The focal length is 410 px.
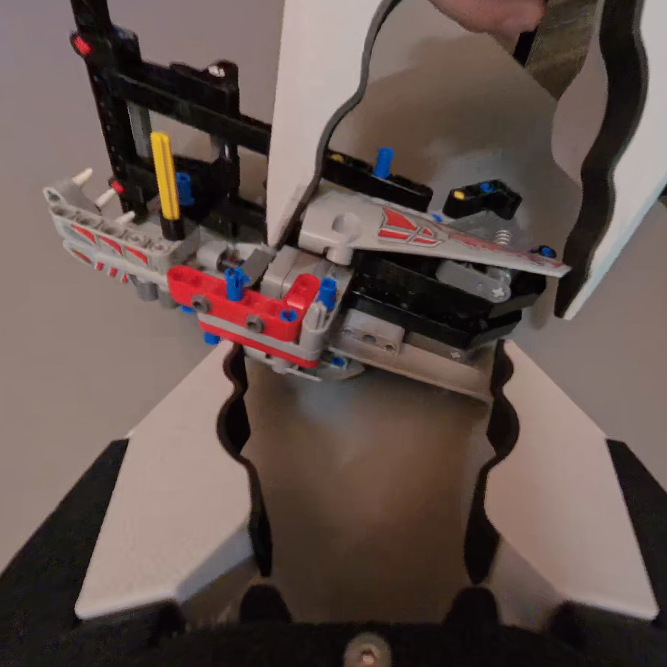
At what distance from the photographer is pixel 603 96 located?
0.417 ft

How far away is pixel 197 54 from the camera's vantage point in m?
0.265

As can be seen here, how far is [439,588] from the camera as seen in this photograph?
0.128 m

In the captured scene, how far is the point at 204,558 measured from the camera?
63 millimetres

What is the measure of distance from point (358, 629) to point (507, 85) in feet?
0.939

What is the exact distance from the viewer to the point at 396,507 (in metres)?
0.142

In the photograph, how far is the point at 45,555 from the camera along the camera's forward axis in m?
0.066

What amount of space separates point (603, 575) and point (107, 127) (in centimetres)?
17.0

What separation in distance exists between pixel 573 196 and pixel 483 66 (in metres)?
0.105

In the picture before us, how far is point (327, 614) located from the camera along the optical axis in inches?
5.00

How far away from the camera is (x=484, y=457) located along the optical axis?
149 millimetres

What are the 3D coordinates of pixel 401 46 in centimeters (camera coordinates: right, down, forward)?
(4.4, -16.9, 26.6)

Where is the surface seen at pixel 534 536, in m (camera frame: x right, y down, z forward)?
(0.035, 0.035, 0.062)

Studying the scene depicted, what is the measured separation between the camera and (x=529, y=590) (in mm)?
57

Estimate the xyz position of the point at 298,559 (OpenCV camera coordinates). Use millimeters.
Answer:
(-12, 81, 136)

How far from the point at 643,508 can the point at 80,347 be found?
19.7 centimetres
